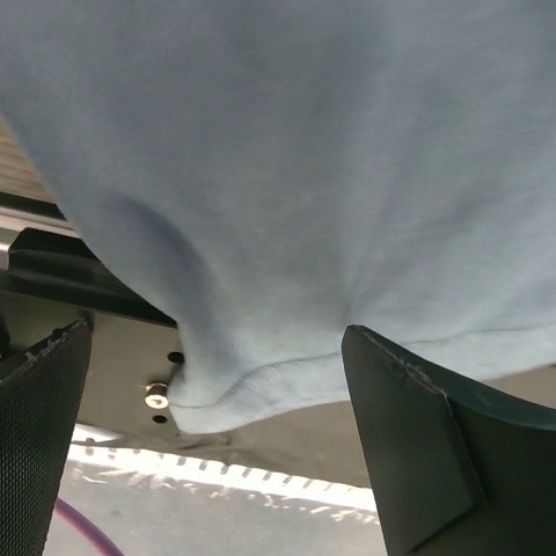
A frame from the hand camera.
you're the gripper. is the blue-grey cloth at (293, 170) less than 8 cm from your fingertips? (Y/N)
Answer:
Y
